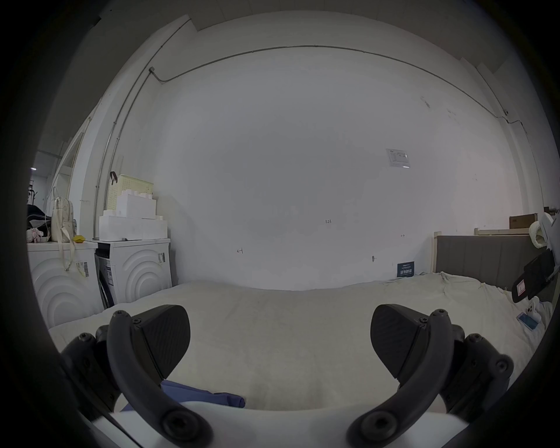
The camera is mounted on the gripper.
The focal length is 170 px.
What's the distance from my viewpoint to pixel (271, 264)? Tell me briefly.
In camera coordinates, pixel (271, 264) has a depth of 1.164 m.

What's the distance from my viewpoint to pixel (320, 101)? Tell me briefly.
In camera coordinates, pixel (320, 101) has a depth of 1.178 m.

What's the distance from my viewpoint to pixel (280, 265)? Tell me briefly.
In camera coordinates, pixel (280, 265) has a depth of 1.156 m.

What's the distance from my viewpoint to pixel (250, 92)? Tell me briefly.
In camera coordinates, pixel (250, 92) has a depth of 1.258 m.

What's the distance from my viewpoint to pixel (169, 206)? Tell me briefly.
In camera coordinates, pixel (169, 206) has a depth of 1.295 m.

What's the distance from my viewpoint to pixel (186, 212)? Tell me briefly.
In camera coordinates, pixel (186, 212) has a depth of 1.269 m.

